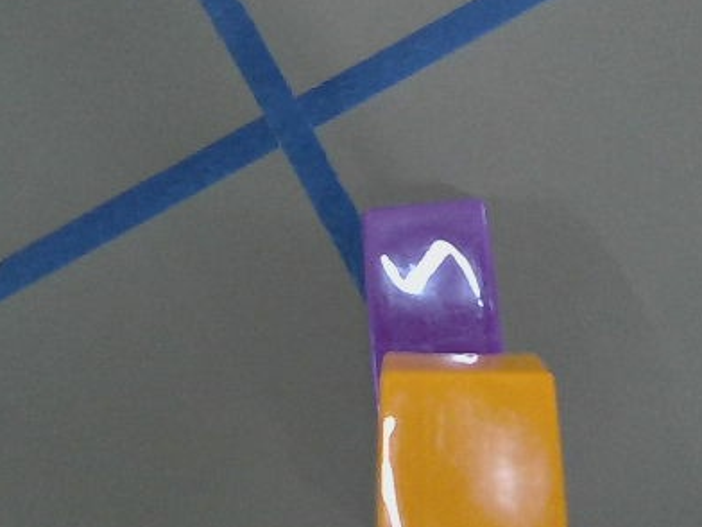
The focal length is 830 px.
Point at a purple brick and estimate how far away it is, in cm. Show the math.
Position in the image: (430, 284)
Endpoints: (366, 293), (495, 278)
Size in pixels = √((495 - 366)² + (293 - 278)²) = 130 px
Actual size ≈ 3.2 cm
Depth = focal length · actual size / size in pixels = 830 · 3.2 / 130 = 20.4 cm
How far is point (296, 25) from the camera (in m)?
0.229
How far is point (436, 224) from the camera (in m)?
0.204
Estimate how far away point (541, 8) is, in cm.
22.6
